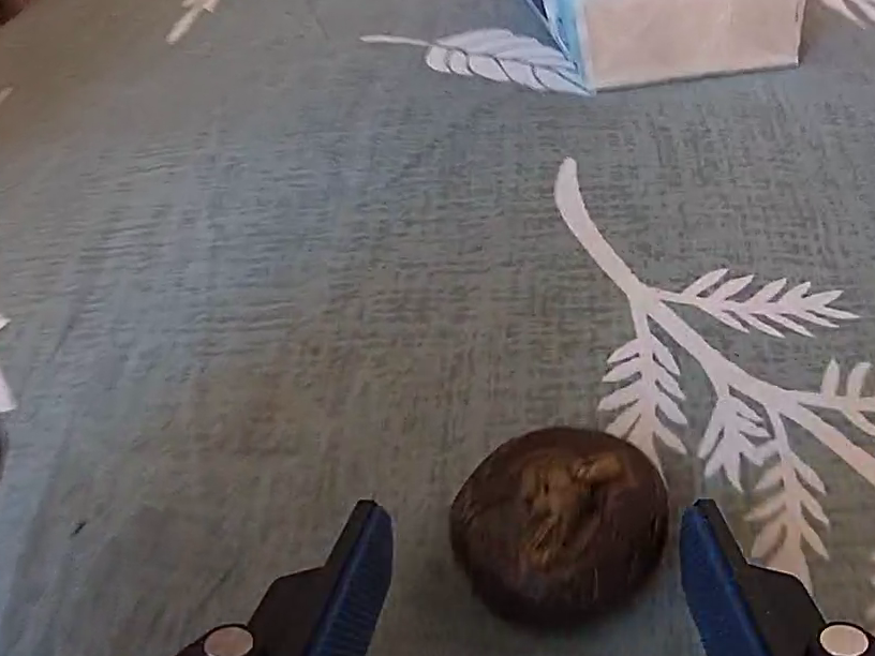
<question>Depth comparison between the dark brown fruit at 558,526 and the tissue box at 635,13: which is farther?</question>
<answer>tissue box</answer>
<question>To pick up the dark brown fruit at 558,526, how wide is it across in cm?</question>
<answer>4.1</answer>
